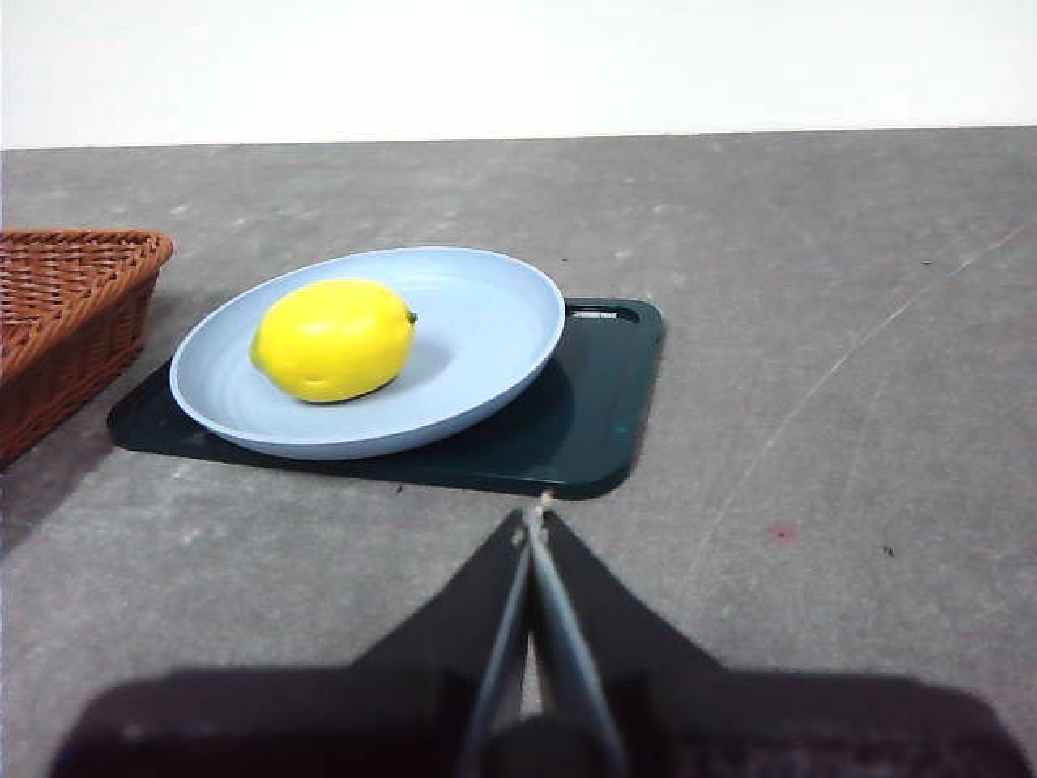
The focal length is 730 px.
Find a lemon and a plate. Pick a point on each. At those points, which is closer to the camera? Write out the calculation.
Lemon: at (332, 341), depth: about 33.6 cm
Plate: at (491, 312), depth: about 41.7 cm
Depths: 33.6 < 41.7
Closer: lemon
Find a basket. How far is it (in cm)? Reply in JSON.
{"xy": [88, 339], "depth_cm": 37.6}
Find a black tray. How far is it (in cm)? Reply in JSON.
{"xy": [567, 436], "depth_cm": 33.5}
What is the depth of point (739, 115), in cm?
70.8
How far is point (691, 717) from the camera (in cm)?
5.4
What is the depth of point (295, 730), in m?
0.053
